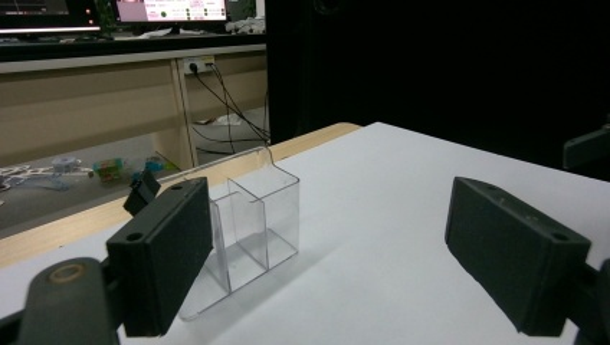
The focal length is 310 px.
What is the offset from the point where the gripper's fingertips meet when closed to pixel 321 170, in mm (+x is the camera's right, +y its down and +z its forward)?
(18, -9, 379)

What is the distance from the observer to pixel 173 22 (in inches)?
70.00

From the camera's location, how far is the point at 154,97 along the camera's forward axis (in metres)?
1.51

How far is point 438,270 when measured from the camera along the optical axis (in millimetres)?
302

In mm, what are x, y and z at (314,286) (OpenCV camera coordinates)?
(10, 104, 282)

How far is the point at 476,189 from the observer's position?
8.7cm

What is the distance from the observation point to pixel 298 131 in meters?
1.63

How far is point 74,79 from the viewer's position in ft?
4.16

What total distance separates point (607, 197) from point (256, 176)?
0.47 m

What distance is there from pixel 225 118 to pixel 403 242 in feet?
7.90

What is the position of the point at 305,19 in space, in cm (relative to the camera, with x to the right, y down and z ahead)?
(1.0, -65.6, 133.2)

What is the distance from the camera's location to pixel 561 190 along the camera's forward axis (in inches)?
16.98

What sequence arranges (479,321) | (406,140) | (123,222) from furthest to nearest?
(406,140)
(123,222)
(479,321)

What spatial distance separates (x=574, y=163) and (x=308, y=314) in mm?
268

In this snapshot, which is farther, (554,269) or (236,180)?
(236,180)

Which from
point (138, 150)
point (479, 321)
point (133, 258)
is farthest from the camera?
point (138, 150)

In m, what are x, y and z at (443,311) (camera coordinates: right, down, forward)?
(0.118, 0.117, 0.260)

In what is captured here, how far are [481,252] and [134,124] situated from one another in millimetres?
1676

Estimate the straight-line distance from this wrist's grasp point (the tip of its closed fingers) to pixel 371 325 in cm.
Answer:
18.3

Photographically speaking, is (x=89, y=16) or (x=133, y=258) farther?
(x=89, y=16)

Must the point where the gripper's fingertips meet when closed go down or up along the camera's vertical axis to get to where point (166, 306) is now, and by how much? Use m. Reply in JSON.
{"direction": "down", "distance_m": 0.024}

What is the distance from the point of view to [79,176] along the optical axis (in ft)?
5.86

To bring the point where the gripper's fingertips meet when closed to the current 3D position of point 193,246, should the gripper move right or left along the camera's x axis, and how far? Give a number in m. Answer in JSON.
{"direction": "left", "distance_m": 0.041}

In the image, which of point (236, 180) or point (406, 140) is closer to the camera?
point (236, 180)

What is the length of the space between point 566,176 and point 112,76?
158.3 centimetres

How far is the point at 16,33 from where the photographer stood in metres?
1.46

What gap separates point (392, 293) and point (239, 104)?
1.72 metres
